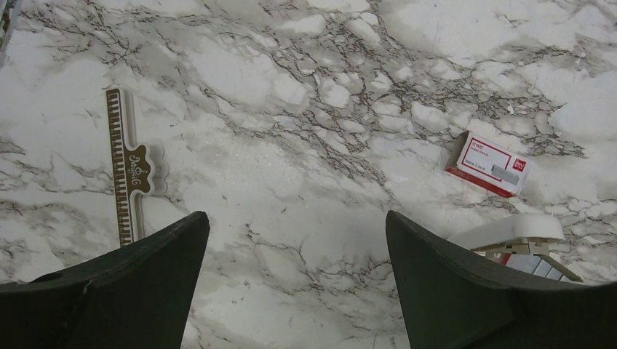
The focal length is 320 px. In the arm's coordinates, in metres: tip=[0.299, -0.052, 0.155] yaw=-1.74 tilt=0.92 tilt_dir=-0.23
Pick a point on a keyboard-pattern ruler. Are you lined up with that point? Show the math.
Keyboard-pattern ruler: pixel (132, 161)
Spot straight below the gripper: (290, 205)
Offset right in the picture ≈ -0.134 m
Offset up in the picture ≈ 0.039 m
Picture right, in the arm's axes = (cos(yaw), sin(yaw)) = (cos(-1.74), sin(-1.74)) = (-0.168, -0.986)
Picture up, in the arm's axes = (-sin(yaw), cos(yaw)) = (0.986, -0.168)
Move = offset right × picture right + offset up × picture up = -0.134 × (-0.168, -0.986) + 0.039 × (0.986, -0.168) = (0.061, 0.126) m
Goal = tip + move = (0.299, -0.052) + (0.061, 0.126) = (0.360, 0.074) m
Length of the move = √(0.061² + 0.126²) = 0.140 m
Lined up (within 0.02 m)? 0.140 ≥ 0.02, so no
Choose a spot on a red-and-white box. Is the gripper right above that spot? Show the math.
Red-and-white box: pixel (482, 163)
Spot straight below the gripper: (290, 205)
Offset right in the picture ≈ 0.176 m
Offset up in the picture ≈ 0.038 m
Picture right, in the arm's axes = (cos(yaw), sin(yaw)) = (cos(-1.74), sin(-1.74)) = (-0.168, -0.986)
Picture up, in the arm's axes = (-sin(yaw), cos(yaw)) = (0.986, -0.168)
Move = offset right × picture right + offset up × picture up = 0.176 × (-0.168, -0.986) + 0.038 × (0.986, -0.168) = (0.008, -0.180) m
Goal = tip + move = (0.299, -0.052) + (0.008, -0.180) = (0.307, -0.232) m
Length of the move = √(0.008² + (-0.180)²) = 0.180 m
Lined up (within 0.02 m)? 0.180 ≥ 0.02, so no
